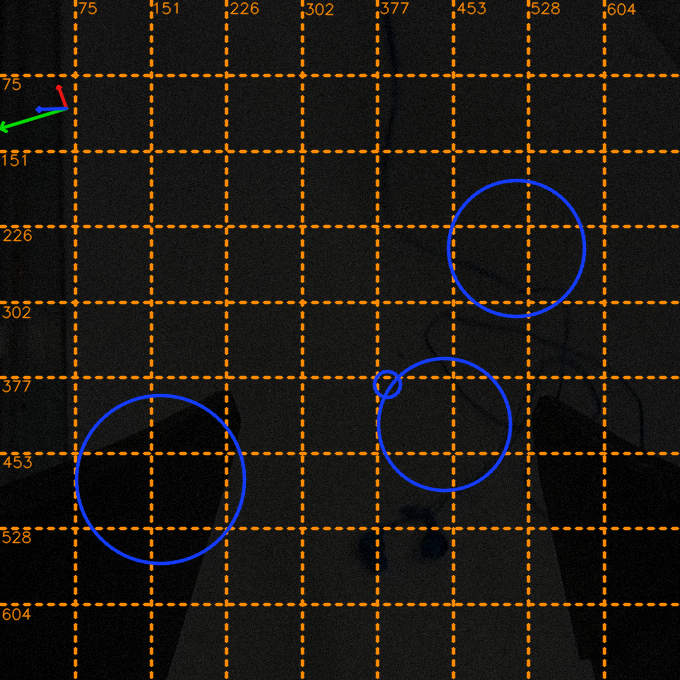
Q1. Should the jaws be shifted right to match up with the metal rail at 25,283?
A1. No

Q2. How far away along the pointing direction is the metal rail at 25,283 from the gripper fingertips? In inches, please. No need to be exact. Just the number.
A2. 7

